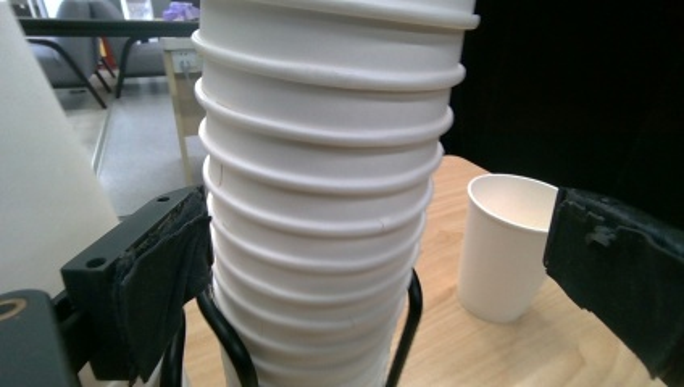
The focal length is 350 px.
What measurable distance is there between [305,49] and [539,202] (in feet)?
0.94

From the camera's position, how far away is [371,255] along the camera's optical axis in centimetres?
11.3

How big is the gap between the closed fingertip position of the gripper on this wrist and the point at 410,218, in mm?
14

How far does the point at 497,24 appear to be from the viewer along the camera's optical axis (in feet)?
4.21

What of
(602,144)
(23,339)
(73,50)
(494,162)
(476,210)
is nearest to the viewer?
(23,339)

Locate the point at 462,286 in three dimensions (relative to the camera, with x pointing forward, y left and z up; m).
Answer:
(0.316, -0.109, -0.084)

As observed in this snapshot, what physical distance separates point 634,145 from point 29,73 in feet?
3.91

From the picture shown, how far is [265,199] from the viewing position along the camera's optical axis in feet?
0.34

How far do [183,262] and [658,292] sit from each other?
0.319 ft

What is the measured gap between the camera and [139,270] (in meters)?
0.07

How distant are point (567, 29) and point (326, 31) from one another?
126.3 cm

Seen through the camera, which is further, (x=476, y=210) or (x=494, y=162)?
(x=494, y=162)

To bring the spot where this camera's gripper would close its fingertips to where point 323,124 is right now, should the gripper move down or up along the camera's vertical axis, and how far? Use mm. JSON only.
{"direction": "up", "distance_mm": 19}

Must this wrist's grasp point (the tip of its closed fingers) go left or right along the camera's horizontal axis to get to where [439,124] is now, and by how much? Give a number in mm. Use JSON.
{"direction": "right", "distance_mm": 19}

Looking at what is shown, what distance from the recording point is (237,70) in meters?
0.08

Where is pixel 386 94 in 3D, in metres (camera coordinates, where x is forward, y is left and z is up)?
(0.088, -0.011, 0.025)

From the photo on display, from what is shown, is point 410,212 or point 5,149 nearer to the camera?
point 5,149

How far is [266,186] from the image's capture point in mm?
101

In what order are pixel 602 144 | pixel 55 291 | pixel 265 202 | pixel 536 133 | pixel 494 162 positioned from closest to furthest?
1. pixel 55 291
2. pixel 265 202
3. pixel 602 144
4. pixel 536 133
5. pixel 494 162

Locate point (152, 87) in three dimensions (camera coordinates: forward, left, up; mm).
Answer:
(3341, 1819, 1017)

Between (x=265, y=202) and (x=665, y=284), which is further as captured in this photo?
(x=265, y=202)

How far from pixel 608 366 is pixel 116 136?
2683mm

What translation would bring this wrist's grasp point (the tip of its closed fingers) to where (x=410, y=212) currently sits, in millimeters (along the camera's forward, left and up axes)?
(3, -13, -4)

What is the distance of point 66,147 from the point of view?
92 millimetres

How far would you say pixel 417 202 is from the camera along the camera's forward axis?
118 mm

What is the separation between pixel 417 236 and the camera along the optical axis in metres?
0.13

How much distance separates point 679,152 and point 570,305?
0.80 metres
